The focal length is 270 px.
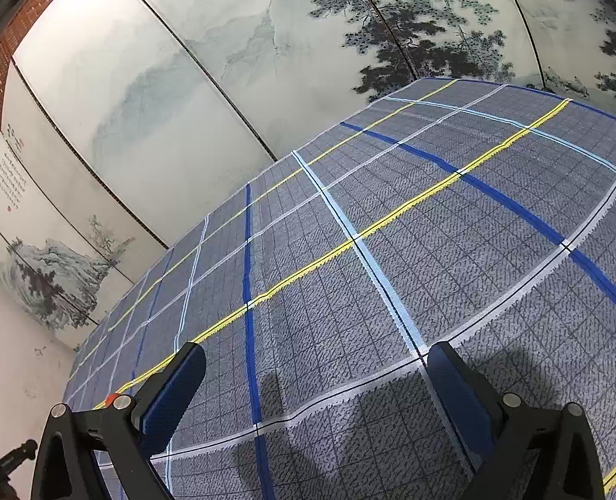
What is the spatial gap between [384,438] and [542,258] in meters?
0.121

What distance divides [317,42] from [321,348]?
744 millimetres

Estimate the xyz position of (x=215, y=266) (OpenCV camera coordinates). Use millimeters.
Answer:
(-115, 19, 319)

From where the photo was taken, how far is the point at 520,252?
111mm

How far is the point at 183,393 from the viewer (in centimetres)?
8.0

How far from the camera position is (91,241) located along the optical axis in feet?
3.179

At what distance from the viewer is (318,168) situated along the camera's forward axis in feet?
1.136

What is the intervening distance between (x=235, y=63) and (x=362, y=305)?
2.482ft

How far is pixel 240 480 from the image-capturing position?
0.106 meters

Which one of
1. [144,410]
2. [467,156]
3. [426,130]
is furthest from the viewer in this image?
[426,130]

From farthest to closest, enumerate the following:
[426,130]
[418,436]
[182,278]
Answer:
[182,278] > [426,130] > [418,436]

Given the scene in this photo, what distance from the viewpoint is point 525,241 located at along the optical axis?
11.3cm

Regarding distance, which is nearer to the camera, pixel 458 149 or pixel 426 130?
pixel 458 149

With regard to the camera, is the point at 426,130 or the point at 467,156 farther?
the point at 426,130

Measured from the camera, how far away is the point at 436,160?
21.3 centimetres

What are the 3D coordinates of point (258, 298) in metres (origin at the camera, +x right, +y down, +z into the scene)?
(-0.041, 0.040, 0.219)

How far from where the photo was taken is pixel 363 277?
16.9 centimetres

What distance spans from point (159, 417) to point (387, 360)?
4.10 inches

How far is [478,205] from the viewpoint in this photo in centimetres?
15.1

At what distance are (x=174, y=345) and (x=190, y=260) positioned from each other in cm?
17.3

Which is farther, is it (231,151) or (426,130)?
(231,151)

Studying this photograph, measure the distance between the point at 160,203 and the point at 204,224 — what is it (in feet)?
1.449

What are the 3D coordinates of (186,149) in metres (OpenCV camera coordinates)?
(-0.377, -0.314, 0.723)
